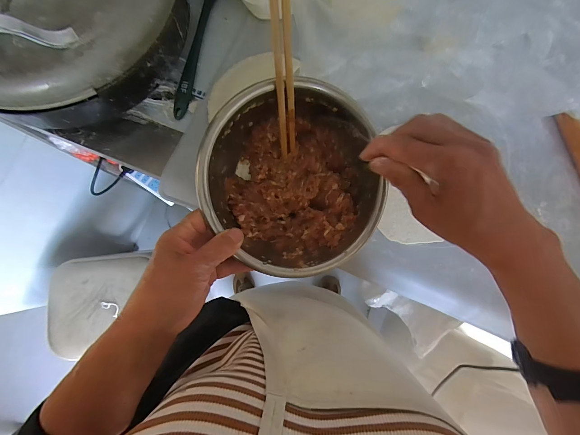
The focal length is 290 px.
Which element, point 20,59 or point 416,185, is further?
point 20,59

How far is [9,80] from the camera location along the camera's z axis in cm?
30.9

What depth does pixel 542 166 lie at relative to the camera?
0.44m

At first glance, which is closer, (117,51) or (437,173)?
(437,173)

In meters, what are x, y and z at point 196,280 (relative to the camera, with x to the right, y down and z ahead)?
(-0.078, 0.053, 0.237)

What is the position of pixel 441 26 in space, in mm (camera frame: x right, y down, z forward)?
(205, -259, 388)

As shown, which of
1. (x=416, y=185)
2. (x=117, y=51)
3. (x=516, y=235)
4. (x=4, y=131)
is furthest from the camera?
(x=4, y=131)

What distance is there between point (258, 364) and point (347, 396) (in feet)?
0.23

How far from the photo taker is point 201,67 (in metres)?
0.46

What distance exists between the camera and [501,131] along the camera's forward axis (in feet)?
1.51

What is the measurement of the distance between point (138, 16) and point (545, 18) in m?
0.52

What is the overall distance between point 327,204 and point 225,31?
352 mm

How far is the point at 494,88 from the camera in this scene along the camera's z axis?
41.1cm

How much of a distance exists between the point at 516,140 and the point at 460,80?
14.6cm

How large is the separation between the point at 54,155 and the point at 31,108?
0.52 m

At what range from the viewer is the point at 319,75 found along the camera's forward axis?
390 mm

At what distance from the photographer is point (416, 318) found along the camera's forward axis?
74.1 centimetres

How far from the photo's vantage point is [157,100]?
1.466ft

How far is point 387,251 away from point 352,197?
0.410 feet

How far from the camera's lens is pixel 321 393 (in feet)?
0.66

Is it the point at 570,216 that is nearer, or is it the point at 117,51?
the point at 117,51

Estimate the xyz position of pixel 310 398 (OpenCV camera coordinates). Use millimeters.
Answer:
(14, 123, 194)

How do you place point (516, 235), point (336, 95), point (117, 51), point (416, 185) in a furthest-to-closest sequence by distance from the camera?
point (117, 51), point (336, 95), point (416, 185), point (516, 235)
